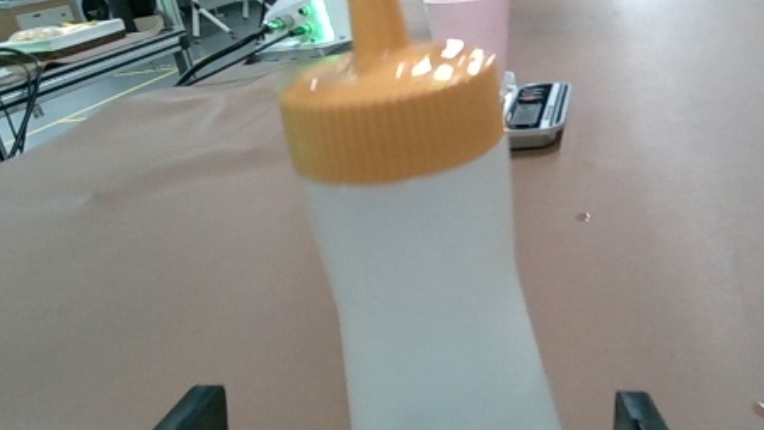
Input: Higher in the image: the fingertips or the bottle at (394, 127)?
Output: the bottle at (394, 127)
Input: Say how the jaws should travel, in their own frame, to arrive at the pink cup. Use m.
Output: right by 0.019 meters, up by 0.138 meters, forward by 0.427 meters
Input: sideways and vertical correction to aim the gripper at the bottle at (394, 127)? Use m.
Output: left by 0.005 meters, up by 0.070 meters
